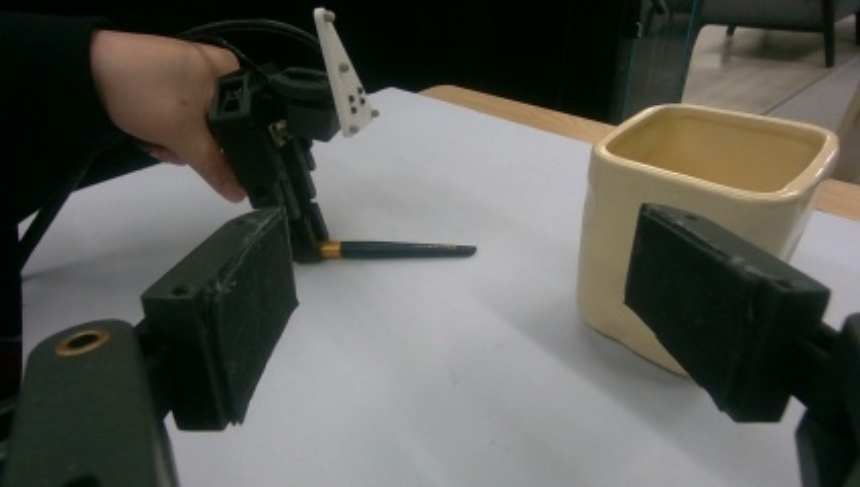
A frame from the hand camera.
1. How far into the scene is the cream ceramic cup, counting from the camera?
About 22.1 cm.
